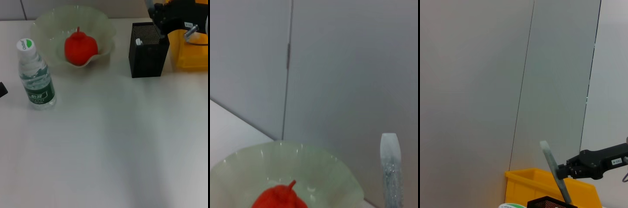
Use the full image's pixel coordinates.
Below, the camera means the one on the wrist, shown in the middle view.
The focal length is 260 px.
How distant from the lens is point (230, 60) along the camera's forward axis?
2.015 ft

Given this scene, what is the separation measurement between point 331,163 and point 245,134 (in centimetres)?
22.9

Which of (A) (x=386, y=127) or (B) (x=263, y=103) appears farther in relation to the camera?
(B) (x=263, y=103)

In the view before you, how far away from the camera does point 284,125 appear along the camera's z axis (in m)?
0.55

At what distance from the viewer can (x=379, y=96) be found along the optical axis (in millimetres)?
387

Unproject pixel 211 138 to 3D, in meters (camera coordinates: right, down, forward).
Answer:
(-0.208, 0.070, 0.552)

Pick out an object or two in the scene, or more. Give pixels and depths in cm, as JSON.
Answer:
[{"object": "plate", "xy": [228, 173], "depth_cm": 40.2}]

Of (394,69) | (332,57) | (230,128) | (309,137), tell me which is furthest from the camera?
(230,128)

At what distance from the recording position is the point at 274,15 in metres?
0.49

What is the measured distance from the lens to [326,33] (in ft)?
1.38

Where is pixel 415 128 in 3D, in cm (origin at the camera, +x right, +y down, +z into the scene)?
(14.2, 3.5, 36.2)

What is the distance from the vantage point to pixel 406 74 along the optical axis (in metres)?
0.35

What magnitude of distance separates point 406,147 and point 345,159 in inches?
4.72

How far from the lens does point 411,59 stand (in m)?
0.34

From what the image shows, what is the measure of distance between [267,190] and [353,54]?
9.07 inches

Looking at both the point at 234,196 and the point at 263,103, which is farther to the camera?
the point at 263,103

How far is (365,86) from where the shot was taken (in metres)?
0.40

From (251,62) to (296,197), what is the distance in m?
0.32
